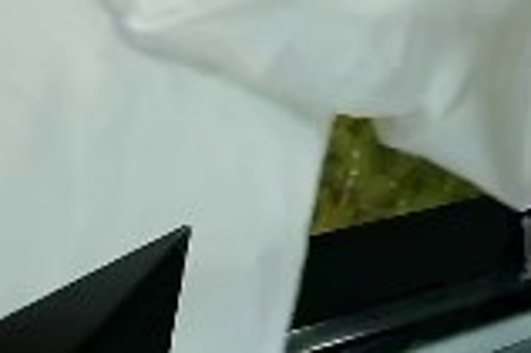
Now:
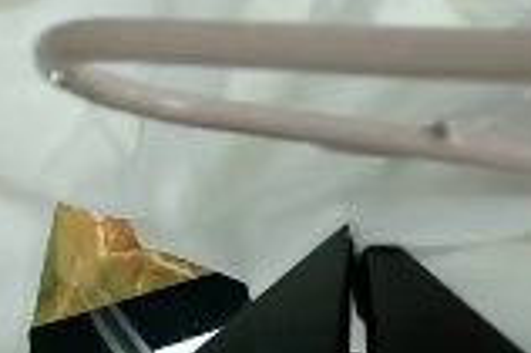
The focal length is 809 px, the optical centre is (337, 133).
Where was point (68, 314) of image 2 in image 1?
[343, 213]
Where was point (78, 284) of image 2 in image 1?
[349, 190]
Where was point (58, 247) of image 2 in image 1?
[336, 160]
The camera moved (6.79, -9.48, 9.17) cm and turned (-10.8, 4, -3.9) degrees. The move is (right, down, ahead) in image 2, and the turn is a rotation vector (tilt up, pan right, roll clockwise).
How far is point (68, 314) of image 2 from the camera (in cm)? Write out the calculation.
In image 1: (343, 213)
Lens distortion: small
Corrected for the turn = (343, 213) rotated by (10.8, -4, 3.9) degrees = (286, 58)
Disparity in y = 58 - 314 = -256 px
Pixels from centre = 58 - 133 = -75 px
Depth = (focal length * move down - pixels from centre * move ahead) / disparity = (809 * (-9.48) - (-75) * 9.17) / (-256) = (-7669.32 - (-687.75)) / (-256) = -6981.57 / (-256) = 27.3 cm
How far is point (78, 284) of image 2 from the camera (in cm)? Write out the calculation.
In image 1: (349, 190)
Lens distortion: small
Corrected for the turn = (349, 190) rotated by (10.8, -4, 3.9) degrees = (294, 36)
Disparity in y = 36 - 284 = -248 px
Pixels from centre = 36 - 133 = -97 px
Depth = (focal length * move down - pixels from centre * move ahead) / disparity = (809 * (-9.48) - (-97) * 9.17) / (-248) = (-7669.32 - (-889.49)) / (-248) = -6779.83 / (-248) = 27.3 cm
